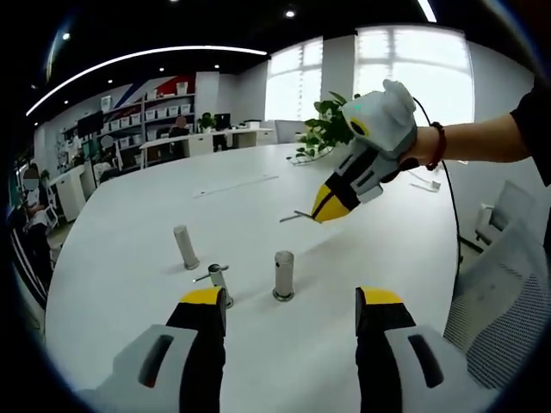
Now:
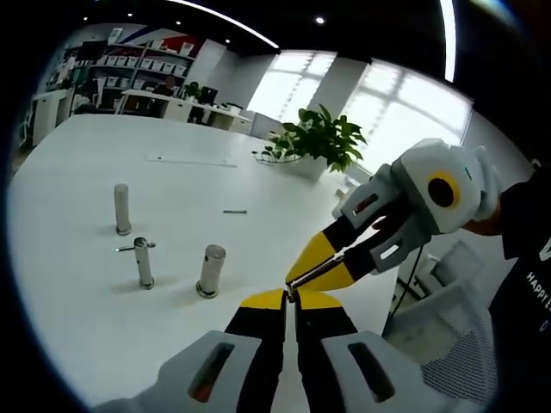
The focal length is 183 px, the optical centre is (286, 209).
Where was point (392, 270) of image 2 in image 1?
[451, 232]
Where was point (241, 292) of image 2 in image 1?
[314, 288]
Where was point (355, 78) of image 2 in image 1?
[351, 54]
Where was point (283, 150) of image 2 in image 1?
[315, 146]
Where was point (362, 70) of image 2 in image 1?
[353, 44]
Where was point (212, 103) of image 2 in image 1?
[230, 126]
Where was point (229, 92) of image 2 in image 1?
[241, 110]
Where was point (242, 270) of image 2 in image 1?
[311, 268]
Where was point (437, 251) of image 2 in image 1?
[489, 198]
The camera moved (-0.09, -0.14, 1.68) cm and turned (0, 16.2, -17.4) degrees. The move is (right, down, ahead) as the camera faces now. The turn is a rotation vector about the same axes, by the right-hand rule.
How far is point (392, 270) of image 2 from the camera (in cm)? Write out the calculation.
Same point in image 1: (451, 232)
Lens distortion: too large to triangulate
Estimated depth ≈ 43.2 cm
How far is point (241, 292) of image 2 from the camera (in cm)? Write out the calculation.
Same point in image 1: (314, 288)
Lens distortion: too large to triangulate
Estimated depth ≈ 20.0 cm
